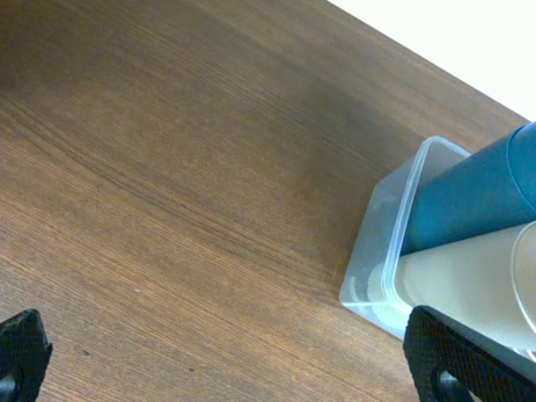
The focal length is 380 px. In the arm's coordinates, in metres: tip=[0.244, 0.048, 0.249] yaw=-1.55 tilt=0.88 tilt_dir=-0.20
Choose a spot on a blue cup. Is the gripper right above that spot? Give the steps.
Blue cup: pixel (526, 181)
Going straight down, the gripper lands at: (149, 344)
Gap right in the image ≈ 0.242 m
Gap up in the image ≈ 0.109 m
Image right, in the arm's axes = (cos(yaw), sin(yaw)) = (cos(-1.55), sin(-1.55)) = (0.021, -1.000)
Image up, in the arm's axes = (-sin(yaw), cos(yaw)) = (1.000, 0.021)
Move = gap right × image right + gap up × image up = 0.242 × (0.021, -1.000) + 0.109 × (1.000, 0.021) = (0.114, -0.240) m
New position = tip + move = (0.244, 0.048) + (0.114, -0.240) = (0.358, -0.192) m
Distance to move = √(0.114² + (-0.240)²) = 0.266 m
Lined up (within 0.02 m)? 0.266 ≥ 0.02, so no
